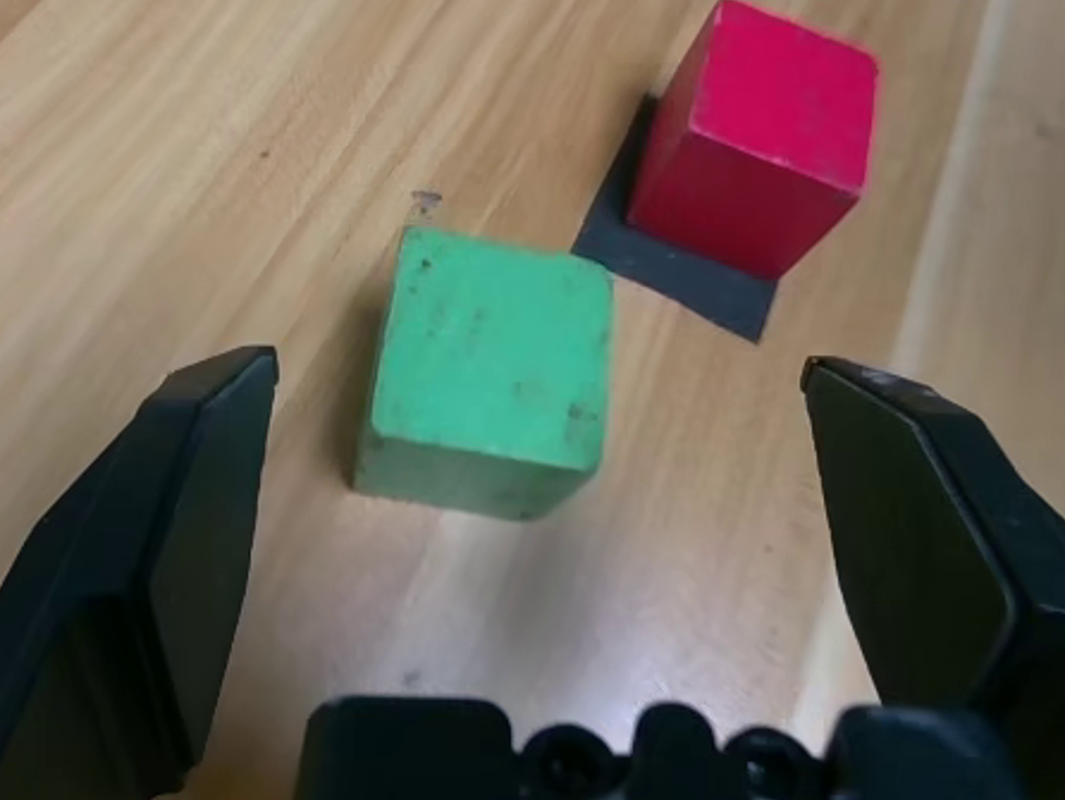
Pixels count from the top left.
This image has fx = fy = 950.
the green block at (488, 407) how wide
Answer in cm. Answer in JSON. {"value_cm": 3.9}
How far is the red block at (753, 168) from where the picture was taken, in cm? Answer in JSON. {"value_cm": 19.3}
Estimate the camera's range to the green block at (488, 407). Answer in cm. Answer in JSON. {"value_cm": 15.6}
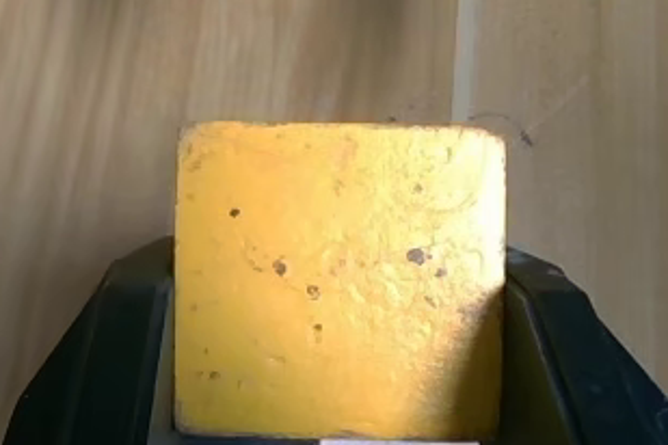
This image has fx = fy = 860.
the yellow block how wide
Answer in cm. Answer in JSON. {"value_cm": 4.0}
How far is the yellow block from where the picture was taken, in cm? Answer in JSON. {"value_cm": 10.5}
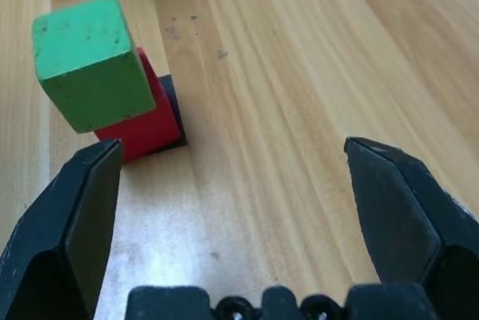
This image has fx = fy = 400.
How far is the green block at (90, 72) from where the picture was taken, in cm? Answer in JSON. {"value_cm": 16.2}
